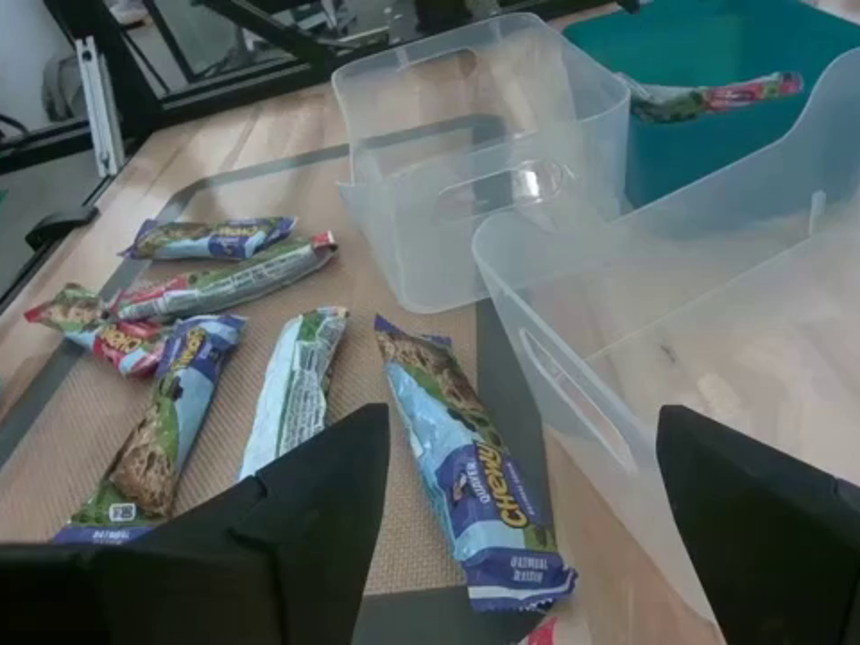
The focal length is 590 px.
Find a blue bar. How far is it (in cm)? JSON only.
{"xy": [466, 470], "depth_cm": 19.1}
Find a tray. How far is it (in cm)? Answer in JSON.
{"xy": [710, 43], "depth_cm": 40.3}
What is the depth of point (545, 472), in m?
0.22
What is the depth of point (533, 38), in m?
0.40
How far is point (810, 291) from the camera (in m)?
0.25
